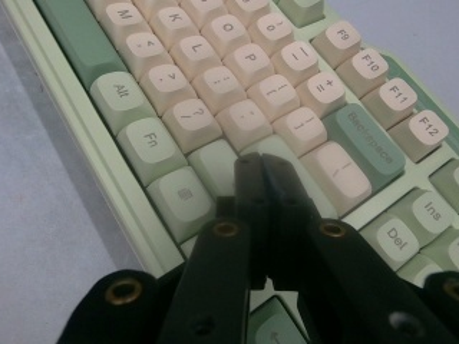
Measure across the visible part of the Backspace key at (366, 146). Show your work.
Real span ~ 3.5 cm
Edges: (338, 109), (392, 180)
Span in the image = sqrt((392 - 338)**2 + (180 - 109)**2) = 89 px
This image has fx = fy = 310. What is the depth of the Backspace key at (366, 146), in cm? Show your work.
Distance from the camera = focal length * real span / span in the image = 310 * 3.5 / 89 = 12.2 cm
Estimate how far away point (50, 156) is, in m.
0.13
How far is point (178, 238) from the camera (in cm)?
10.3
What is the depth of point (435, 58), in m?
0.22
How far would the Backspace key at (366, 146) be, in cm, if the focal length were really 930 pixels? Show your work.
Distance from the camera = focal length * real span / span in the image = 930 * 3.5 / 89 = 36.6 cm
